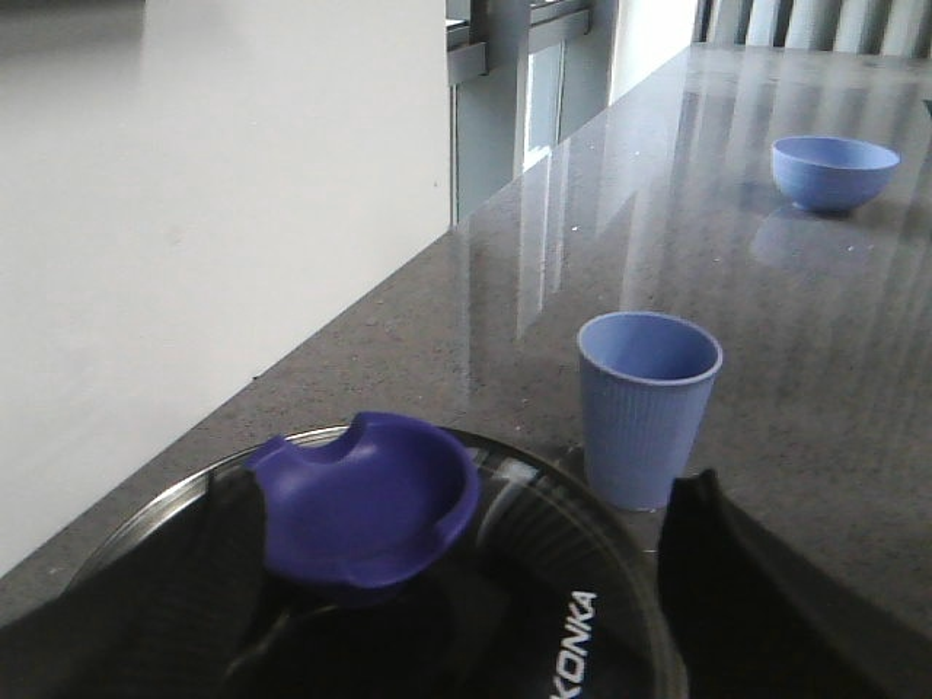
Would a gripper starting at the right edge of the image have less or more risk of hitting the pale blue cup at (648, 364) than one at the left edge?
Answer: more
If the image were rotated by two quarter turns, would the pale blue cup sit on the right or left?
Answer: left
